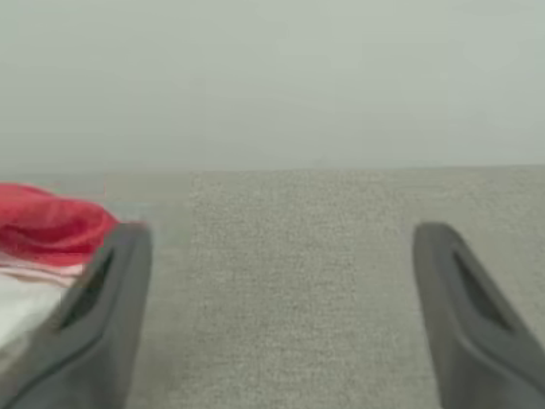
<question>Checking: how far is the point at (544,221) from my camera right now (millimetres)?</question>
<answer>382</answer>
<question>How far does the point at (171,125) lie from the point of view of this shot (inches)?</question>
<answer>24.8</answer>
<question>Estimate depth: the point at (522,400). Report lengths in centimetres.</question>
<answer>7.3</answer>
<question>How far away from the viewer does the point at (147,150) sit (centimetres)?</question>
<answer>64.3</answer>
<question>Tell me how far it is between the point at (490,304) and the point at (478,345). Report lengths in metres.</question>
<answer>0.009</answer>
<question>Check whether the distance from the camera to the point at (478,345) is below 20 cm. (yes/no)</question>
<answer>yes</answer>
